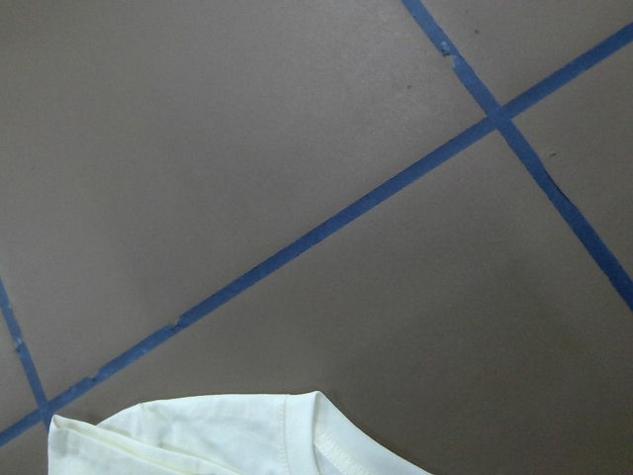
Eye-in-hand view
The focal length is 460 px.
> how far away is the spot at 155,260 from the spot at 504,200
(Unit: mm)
Estimated: 247 mm.
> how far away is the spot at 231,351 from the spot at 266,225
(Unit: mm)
Estimated: 90 mm.
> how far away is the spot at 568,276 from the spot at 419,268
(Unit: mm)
Estimated: 84 mm.
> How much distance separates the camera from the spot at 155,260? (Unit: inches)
Depth: 13.5 in.
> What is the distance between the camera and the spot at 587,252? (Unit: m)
It's about 0.263 m away.
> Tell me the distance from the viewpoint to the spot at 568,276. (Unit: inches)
Close to 10.4 in.
